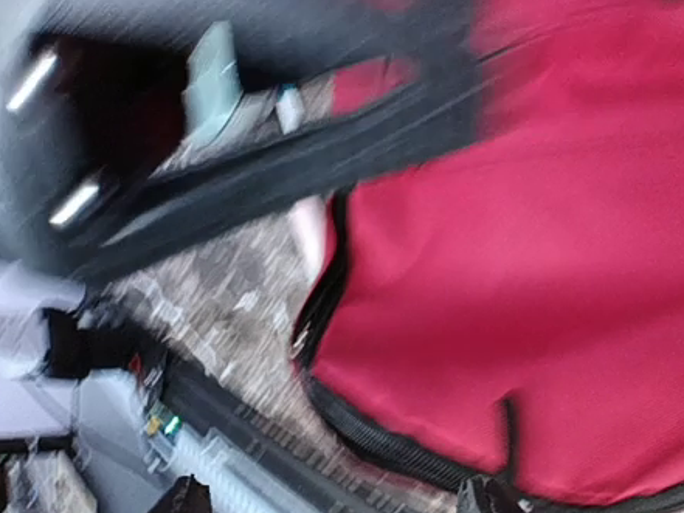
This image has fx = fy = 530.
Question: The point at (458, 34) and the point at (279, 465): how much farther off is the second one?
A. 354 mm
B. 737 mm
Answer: A. 354 mm

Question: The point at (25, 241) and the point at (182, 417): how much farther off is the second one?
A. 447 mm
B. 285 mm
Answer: A. 447 mm

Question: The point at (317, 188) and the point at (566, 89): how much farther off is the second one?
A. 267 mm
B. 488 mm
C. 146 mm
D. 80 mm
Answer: C. 146 mm

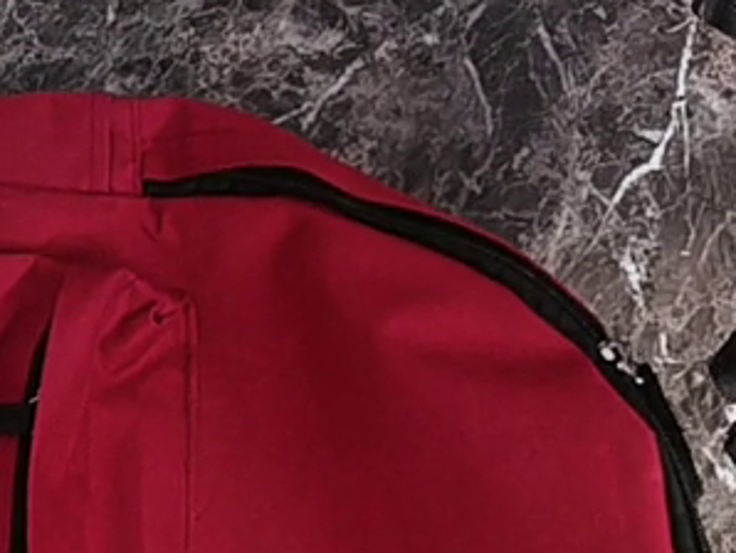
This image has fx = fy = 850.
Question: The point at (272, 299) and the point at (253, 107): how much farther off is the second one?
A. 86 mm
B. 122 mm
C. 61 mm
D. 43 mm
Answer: A. 86 mm

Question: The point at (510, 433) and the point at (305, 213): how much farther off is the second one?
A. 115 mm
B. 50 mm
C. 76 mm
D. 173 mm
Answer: B. 50 mm

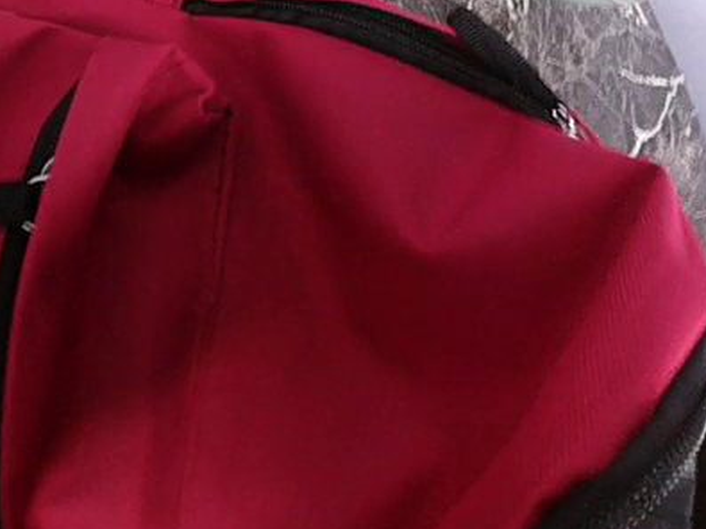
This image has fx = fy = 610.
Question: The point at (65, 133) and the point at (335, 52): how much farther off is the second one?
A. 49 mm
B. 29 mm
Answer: A. 49 mm

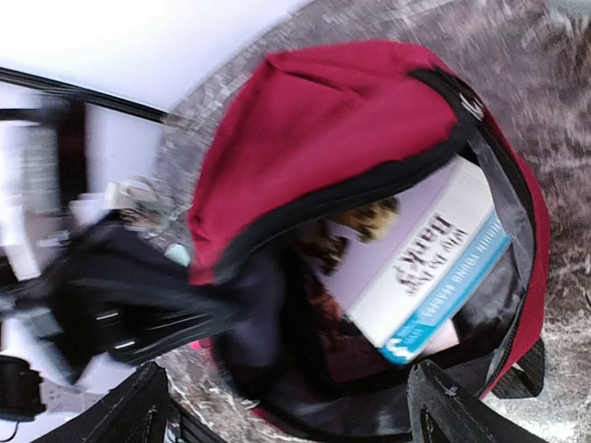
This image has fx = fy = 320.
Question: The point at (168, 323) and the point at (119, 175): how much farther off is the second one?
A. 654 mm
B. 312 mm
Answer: A. 654 mm

